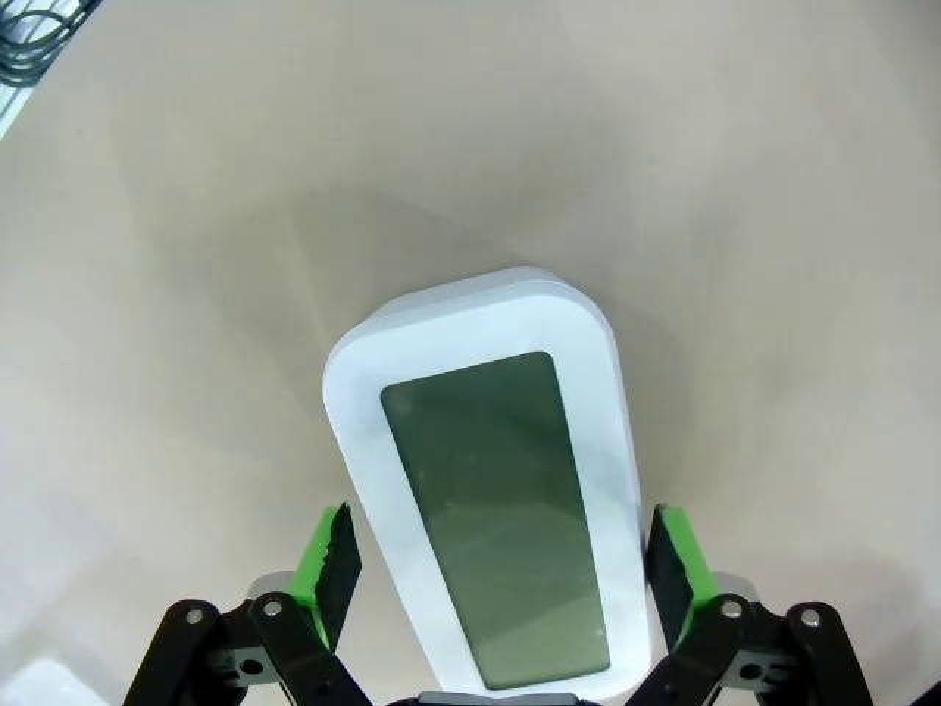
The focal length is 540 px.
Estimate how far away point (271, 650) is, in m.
0.081
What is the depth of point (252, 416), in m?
0.156
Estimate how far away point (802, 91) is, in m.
0.113
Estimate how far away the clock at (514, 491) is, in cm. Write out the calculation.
True span ~ 6.1 cm
Endpoints: (368, 519), (635, 469)
Span in the image = sqrt((635 - 368)**2 + (519 - 469)**2) = 272 px
Depth = focal length * true span / span in the image = 540 * 6.1 / 272 = 12.1 cm
